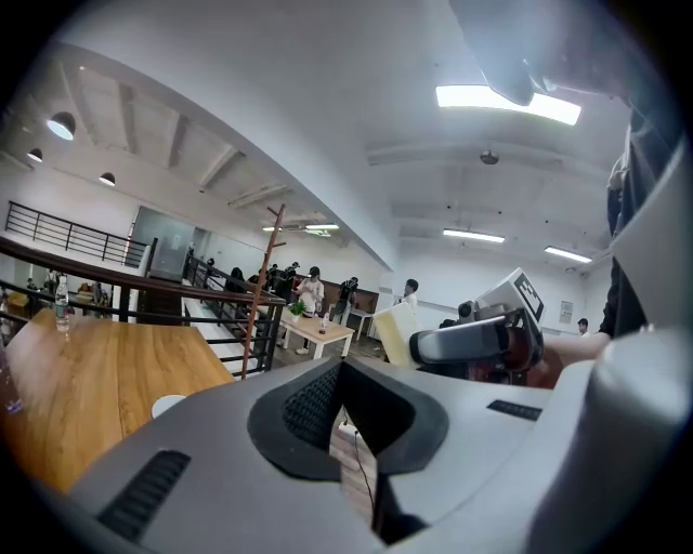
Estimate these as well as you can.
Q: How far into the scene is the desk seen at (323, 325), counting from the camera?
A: ~1.53m
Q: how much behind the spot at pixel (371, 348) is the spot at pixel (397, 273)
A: ~0.60m
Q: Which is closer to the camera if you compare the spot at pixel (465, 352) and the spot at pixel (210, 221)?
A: The spot at pixel (465, 352)
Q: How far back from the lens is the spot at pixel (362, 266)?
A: ~4.41m
